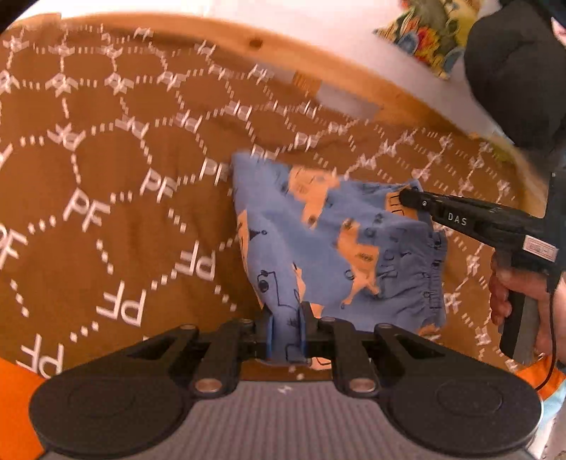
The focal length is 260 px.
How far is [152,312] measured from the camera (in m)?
0.15

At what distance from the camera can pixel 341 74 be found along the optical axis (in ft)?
1.23

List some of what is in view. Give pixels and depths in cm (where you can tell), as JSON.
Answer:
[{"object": "brown patterned bedspread", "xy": [106, 198], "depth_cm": 15.9}, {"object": "blue printed pants", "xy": [340, 248]}, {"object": "elastic waistband", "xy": [433, 280], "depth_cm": 21.3}]

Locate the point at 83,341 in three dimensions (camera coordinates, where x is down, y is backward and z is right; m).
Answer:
(0.058, -0.115, -0.121)

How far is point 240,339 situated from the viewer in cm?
8.8

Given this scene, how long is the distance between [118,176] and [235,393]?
19.0cm

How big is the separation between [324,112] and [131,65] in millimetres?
302

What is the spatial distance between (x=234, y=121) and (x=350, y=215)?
0.18 m

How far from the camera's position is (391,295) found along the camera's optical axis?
21.5cm

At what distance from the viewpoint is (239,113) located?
0.952 feet

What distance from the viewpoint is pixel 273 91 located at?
13.52 inches

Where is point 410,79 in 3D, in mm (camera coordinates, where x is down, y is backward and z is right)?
(-361, -442, 273)

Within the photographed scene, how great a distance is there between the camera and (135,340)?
13.9 cm

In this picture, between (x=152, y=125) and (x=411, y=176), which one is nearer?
(x=152, y=125)

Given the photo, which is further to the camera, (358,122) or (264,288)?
(358,122)

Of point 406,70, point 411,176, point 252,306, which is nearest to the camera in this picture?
point 252,306

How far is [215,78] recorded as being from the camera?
0.937ft

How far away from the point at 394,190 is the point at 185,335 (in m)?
0.25
